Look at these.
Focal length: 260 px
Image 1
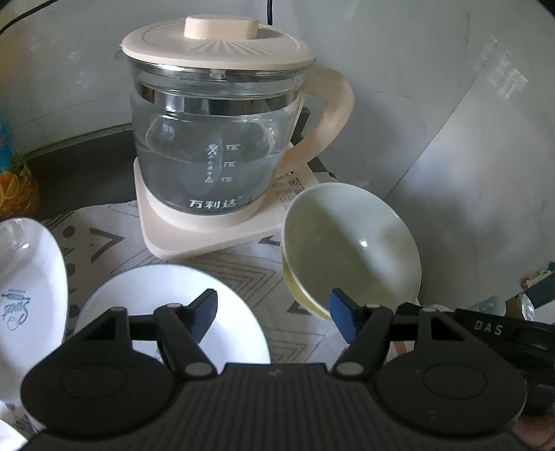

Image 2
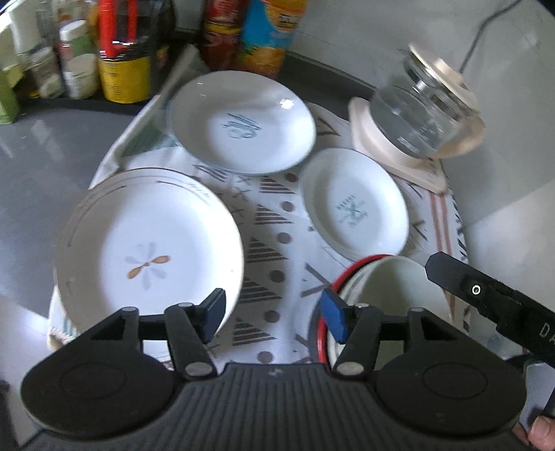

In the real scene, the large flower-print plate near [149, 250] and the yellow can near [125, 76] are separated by 22 cm, point to point.
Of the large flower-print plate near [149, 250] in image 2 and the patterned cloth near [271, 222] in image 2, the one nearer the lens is the large flower-print plate.
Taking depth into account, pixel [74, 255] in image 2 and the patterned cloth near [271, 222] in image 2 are 22 cm apart.
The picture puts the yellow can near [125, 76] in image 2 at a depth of 24 cm.
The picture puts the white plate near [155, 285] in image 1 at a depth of 21 cm.
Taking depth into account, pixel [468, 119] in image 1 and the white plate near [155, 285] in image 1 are 83 cm apart.
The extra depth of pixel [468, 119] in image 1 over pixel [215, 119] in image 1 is 39 cm.
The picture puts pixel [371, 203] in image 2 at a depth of 36 cm.
